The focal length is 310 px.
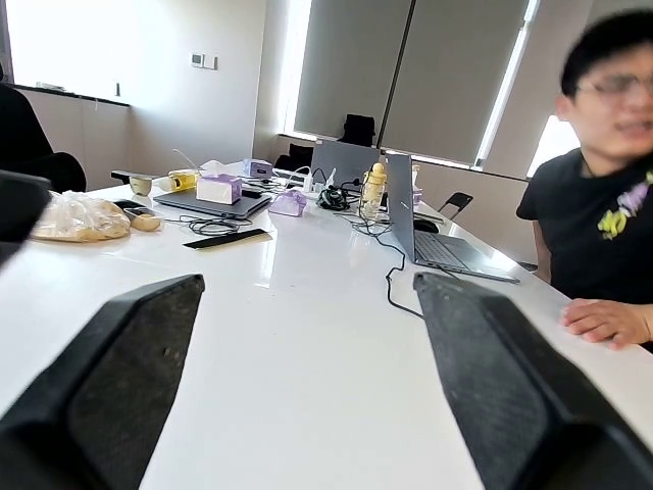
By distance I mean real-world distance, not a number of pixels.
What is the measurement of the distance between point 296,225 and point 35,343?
24.40 inches

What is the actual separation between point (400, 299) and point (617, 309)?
0.364 meters

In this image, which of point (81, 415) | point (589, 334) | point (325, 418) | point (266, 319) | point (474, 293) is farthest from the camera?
point (589, 334)

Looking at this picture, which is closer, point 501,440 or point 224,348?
point 501,440

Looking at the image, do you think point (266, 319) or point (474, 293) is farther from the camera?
point (266, 319)

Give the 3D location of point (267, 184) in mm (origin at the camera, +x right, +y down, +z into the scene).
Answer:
(-212, -337, 1319)

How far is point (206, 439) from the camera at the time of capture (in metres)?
0.239

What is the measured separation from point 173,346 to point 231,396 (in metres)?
0.222

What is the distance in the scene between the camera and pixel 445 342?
8.3cm

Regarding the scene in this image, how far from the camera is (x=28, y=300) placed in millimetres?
346

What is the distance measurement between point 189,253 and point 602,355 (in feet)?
2.252

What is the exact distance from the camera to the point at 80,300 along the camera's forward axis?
36.4cm

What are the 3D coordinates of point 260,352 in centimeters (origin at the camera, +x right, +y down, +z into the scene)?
(-6.2, 9.8, 33.9)

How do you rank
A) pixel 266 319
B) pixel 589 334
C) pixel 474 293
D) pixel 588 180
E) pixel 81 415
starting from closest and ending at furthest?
pixel 81 415 → pixel 474 293 → pixel 266 319 → pixel 589 334 → pixel 588 180

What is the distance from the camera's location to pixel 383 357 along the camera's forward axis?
0.372 meters

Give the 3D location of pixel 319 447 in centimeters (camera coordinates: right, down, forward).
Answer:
(0.2, 14.8, 25.0)

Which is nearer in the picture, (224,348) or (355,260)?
(224,348)

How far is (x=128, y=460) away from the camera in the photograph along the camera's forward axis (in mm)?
65

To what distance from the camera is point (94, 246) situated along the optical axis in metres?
0.500

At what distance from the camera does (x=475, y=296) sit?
0.240ft

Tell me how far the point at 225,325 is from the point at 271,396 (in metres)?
0.119

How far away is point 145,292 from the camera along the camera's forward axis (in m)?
0.076

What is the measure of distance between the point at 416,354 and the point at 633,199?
0.571 metres
